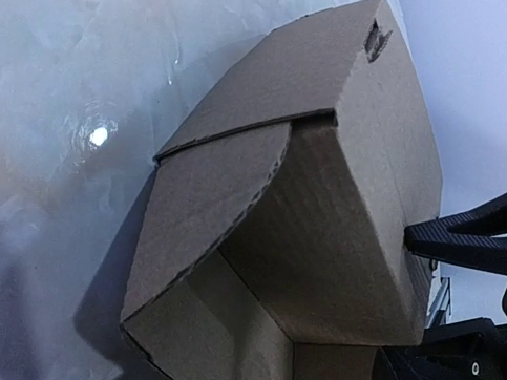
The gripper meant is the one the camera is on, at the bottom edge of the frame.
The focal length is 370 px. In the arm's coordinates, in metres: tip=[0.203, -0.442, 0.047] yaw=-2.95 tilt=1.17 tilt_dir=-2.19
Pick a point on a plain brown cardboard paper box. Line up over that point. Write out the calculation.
Plain brown cardboard paper box: pixel (272, 277)
Where the gripper would land: (221, 356)
Error right in the image: about 0.018 m
Error up in the image: about 0.025 m
Image right, in the arm's axes = (cos(yaw), sin(yaw)) = (cos(-2.95), sin(-2.95)) = (-0.982, -0.190)
Image up, in the arm's axes = (-sin(yaw), cos(yaw)) = (0.190, -0.982)
Move = error right * image right + error up * image up = 0.018 * (-0.982, -0.190) + 0.025 * (0.190, -0.982) = (-0.013, -0.028) m
Target = tip + move = (0.203, -0.442) + (-0.013, -0.028) = (0.190, -0.470) m
Distance to move = sqrt((-0.013)^2 + (-0.028)^2) = 0.031 m
Lined up before the move (within 0.02 m)? 0.031 >= 0.02, so no
